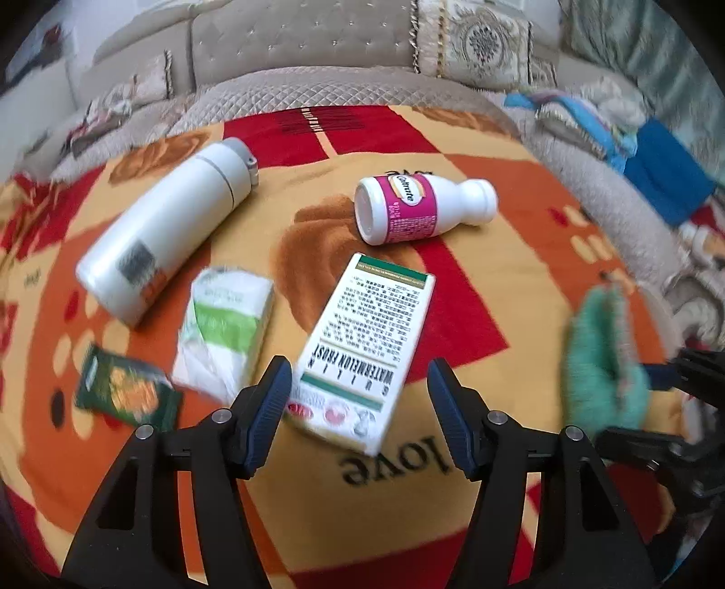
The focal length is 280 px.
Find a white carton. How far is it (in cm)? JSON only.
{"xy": [363, 349], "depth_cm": 13.2}
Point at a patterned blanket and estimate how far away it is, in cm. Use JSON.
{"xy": [499, 281], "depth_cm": 19.3}
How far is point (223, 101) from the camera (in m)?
0.707
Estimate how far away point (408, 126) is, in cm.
33.6
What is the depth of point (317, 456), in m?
0.126
